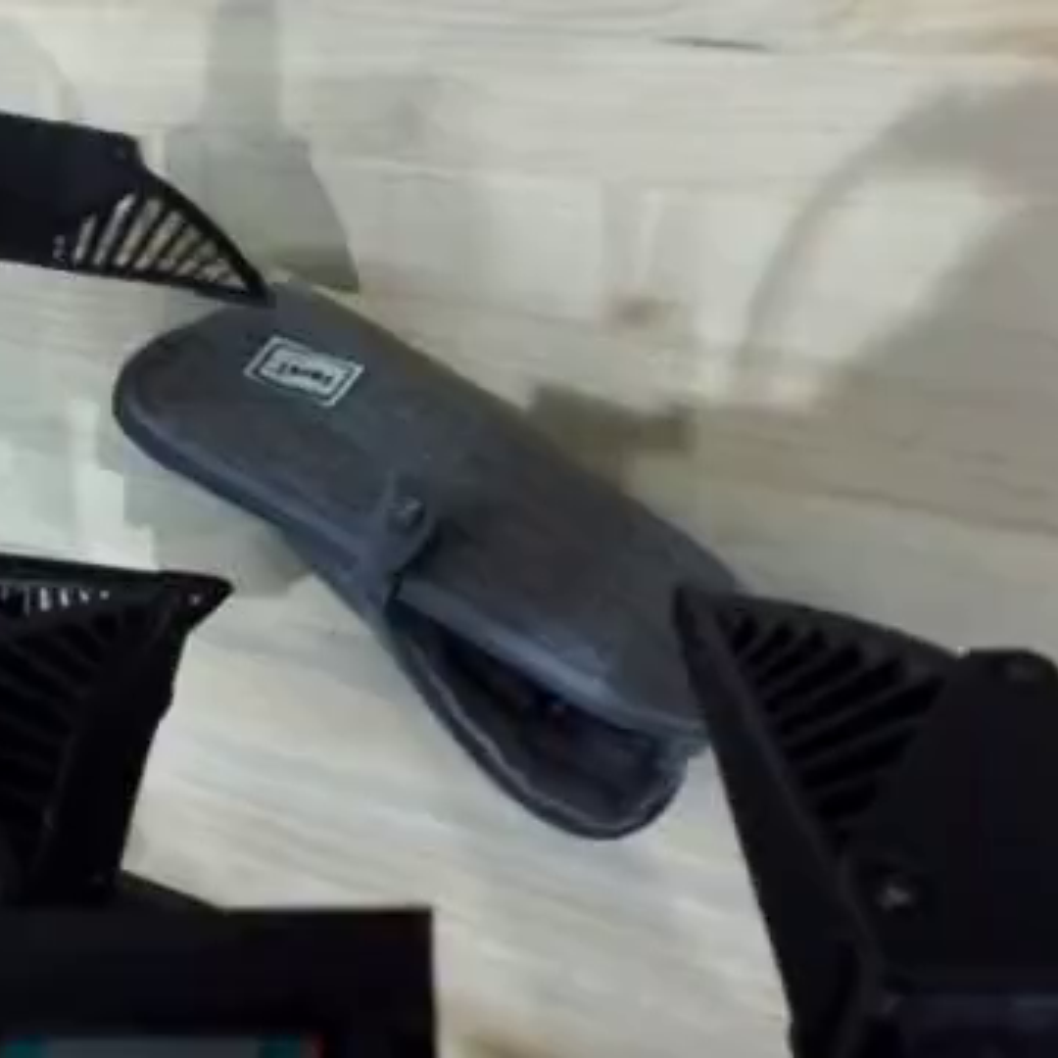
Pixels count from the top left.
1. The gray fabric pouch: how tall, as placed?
around 3.9 in
